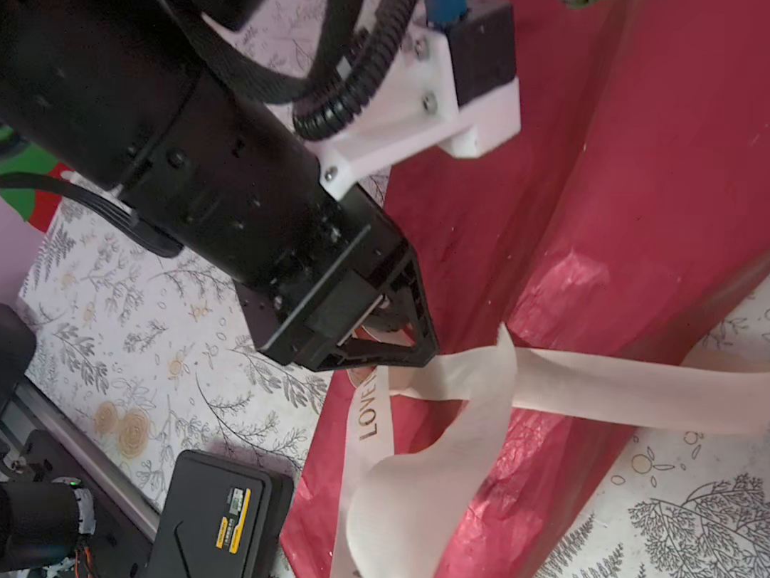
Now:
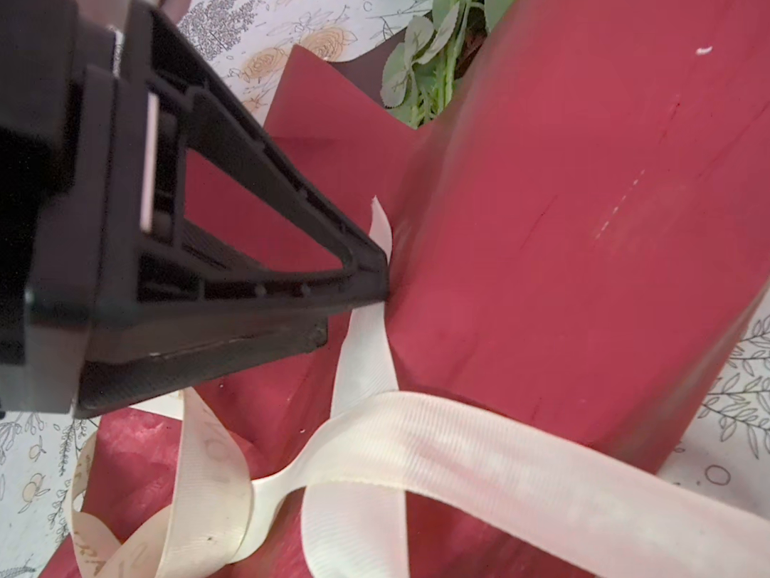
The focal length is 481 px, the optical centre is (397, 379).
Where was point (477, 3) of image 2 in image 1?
out of view
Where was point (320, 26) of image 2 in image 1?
out of view
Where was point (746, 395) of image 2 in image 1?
out of view
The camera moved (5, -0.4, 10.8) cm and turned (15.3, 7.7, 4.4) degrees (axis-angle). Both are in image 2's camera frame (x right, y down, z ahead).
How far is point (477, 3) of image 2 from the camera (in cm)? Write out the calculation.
Match in image 1: out of view, so can't triangulate
Depth by eye ≈ 22.3 cm
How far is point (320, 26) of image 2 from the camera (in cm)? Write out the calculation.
Match in image 1: out of view, so can't triangulate
Depth by eye ≈ 31.3 cm
